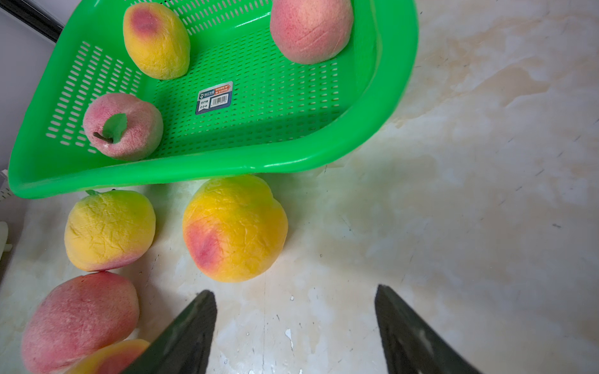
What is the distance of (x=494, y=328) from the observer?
137 mm

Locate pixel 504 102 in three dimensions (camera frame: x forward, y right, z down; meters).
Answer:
(0.163, 0.154, -0.059)

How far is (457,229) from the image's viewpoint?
0.154 metres

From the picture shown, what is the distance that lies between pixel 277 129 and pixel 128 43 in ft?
0.689

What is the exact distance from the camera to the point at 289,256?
0.191 metres

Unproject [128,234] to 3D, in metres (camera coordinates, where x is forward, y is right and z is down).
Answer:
(0.202, -0.163, 0.042)

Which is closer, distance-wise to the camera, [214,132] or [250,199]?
[250,199]

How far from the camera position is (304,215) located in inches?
7.68

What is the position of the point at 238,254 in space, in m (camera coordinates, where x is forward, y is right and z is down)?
(0.141, -0.040, 0.041)

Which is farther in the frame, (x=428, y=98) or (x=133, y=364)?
(x=428, y=98)

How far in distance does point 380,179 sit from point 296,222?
3.17 inches

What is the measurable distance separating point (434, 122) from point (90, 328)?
0.326 metres

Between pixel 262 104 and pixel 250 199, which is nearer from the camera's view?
pixel 250 199

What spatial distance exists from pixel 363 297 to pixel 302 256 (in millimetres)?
55

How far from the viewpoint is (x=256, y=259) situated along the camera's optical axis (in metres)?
0.148

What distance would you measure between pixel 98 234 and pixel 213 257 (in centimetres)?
13.1

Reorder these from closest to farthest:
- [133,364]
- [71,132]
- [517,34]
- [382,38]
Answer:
[133,364]
[382,38]
[517,34]
[71,132]

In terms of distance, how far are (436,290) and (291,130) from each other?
0.571 ft

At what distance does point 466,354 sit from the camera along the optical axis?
0.463 feet

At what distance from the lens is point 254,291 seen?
195 mm

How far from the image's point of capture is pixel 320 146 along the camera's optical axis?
104 mm

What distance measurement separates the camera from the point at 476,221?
15.2 cm

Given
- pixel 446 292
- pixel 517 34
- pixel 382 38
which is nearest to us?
pixel 382 38
